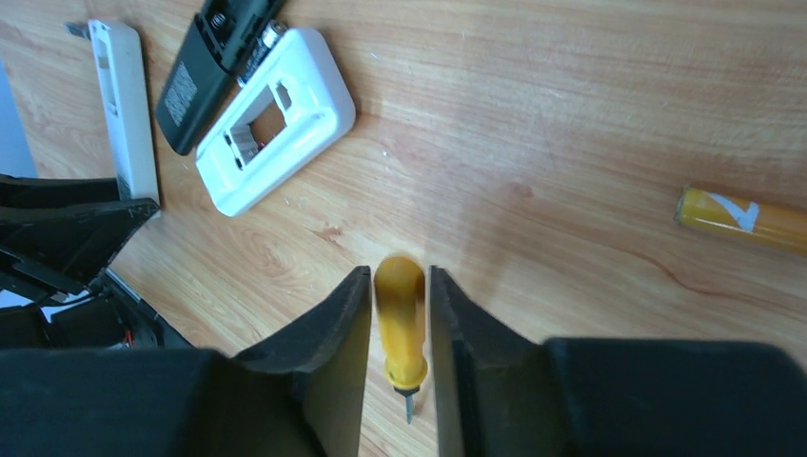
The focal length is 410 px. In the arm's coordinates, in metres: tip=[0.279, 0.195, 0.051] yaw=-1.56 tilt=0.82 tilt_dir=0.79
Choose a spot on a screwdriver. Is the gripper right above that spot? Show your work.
Screwdriver: at (399, 283)
Going straight down, the gripper lands at: (440, 244)
Error right in the picture ≈ 0.011 m (measured parallel to the ground, though from here the point appears left of the landing spot)
Error up in the picture ≈ 0.003 m
Picture right, in the arm's axes = (cos(yaw), sin(yaw)) = (cos(-1.56), sin(-1.56)) = (0.011, -1.000)
Picture up, in the arm's axes = (-sin(yaw), cos(yaw)) = (1.000, 0.011)
Move = error right × picture right + error up × picture up = 0.011 × (0.011, -1.000) + 0.003 × (1.000, 0.011) = (0.003, -0.011) m
New position = tip + move = (0.279, 0.195) + (0.003, -0.011) = (0.282, 0.184) m
Distance to move = √(0.003² + (-0.011)²) = 0.011 m
Lined up (within 0.02 m)? 0.011 < 0.02, so yes
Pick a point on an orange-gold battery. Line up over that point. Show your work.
Orange-gold battery: at (766, 224)
Going straight down, the gripper lands at: (440, 244)
Error right in the picture ≈ 0.101 m
Error up in the picture ≈ 0.032 m
Picture right, in the arm's axes = (cos(yaw), sin(yaw)) = (cos(-1.56), sin(-1.56)) = (0.011, -1.000)
Picture up, in the arm's axes = (-sin(yaw), cos(yaw)) = (1.000, 0.011)
Move = error right × picture right + error up × picture up = 0.101 × (0.011, -1.000) + 0.032 × (1.000, 0.011) = (0.033, -0.101) m
New position = tip + move = (0.279, 0.195) + (0.033, -0.101) = (0.312, 0.094) m
Distance to move = √(0.033² + (-0.101)²) = 0.106 m
Lined up to begin with (within 0.02 m)? 0.106 ≥ 0.02, so no
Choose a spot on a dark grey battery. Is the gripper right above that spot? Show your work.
Dark grey battery: at (276, 29)
Going straight down, the gripper lands at: (440, 244)
Error right in the picture ≈ -0.085 m
Error up in the picture ≈ 0.092 m
Picture right, in the arm's axes = (cos(yaw), sin(yaw)) = (cos(-1.56), sin(-1.56)) = (0.011, -1.000)
Picture up, in the arm's axes = (-sin(yaw), cos(yaw)) = (1.000, 0.011)
Move = error right × picture right + error up × picture up = -0.085 × (0.011, -1.000) + 0.092 × (1.000, 0.011) = (0.091, 0.086) m
New position = tip + move = (0.279, 0.195) + (0.091, 0.086) = (0.370, 0.281) m
Distance to move = √(0.091² + 0.086²) = 0.125 m
Lined up (within 0.02 m)? 0.125 ≥ 0.02, so no
